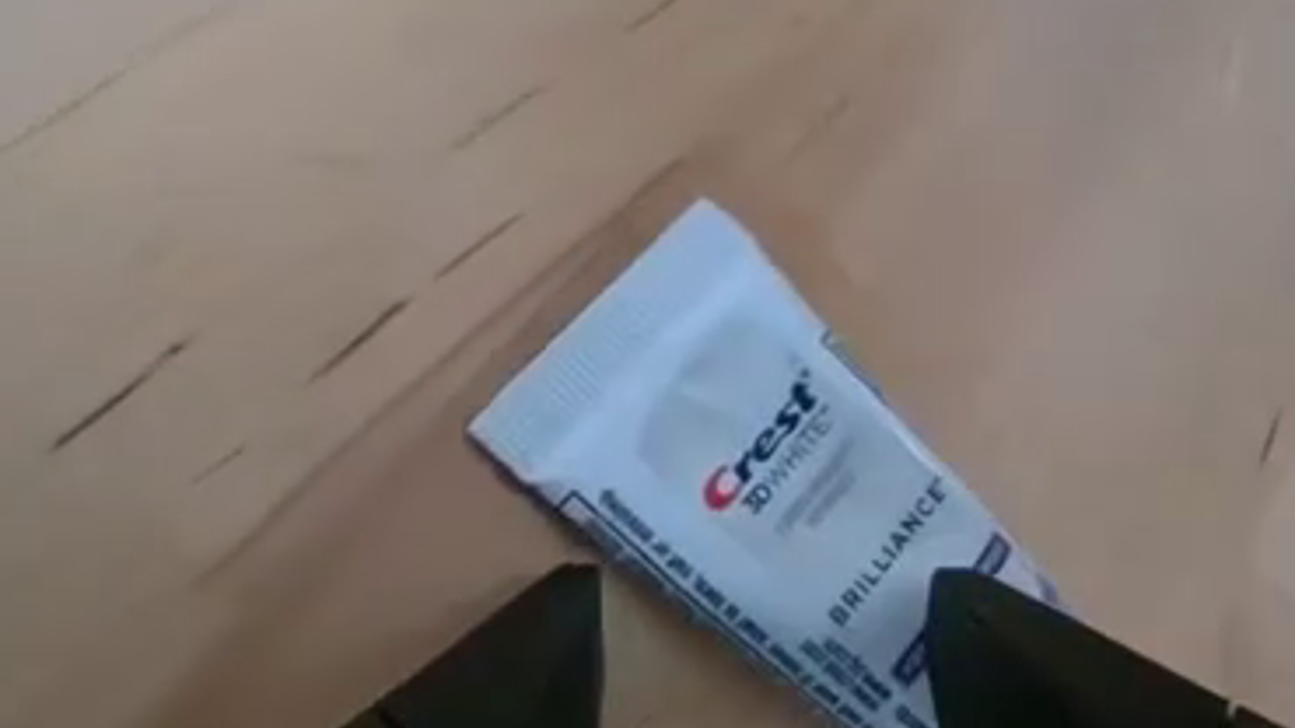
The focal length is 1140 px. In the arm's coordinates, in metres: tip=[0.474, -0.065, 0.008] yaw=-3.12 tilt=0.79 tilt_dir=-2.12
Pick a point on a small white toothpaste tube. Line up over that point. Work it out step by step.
Small white toothpaste tube: pixel (743, 491)
Where the gripper would land: (771, 627)
Error right in the picture: about -0.004 m
Error up in the picture: about 0.012 m
Picture right, in the arm's axes = (cos(yaw), sin(yaw)) = (cos(-3.12), sin(-3.12)) = (-1.000, -0.022)
Picture up, in the arm's axes = (-sin(yaw), cos(yaw)) = (0.022, -1.000)
Move = error right * picture right + error up * picture up = -0.004 * (-1.000, -0.022) + 0.012 * (0.022, -1.000) = (0.004, -0.012) m
Target = tip + move = (0.474, -0.065) + (0.004, -0.012) = (0.478, -0.077) m
Distance to move = sqrt(0.004^2 + (-0.012)^2) = 0.013 m
Lined up before moving (within 0.02 m)? 0.013 < 0.02, so yes
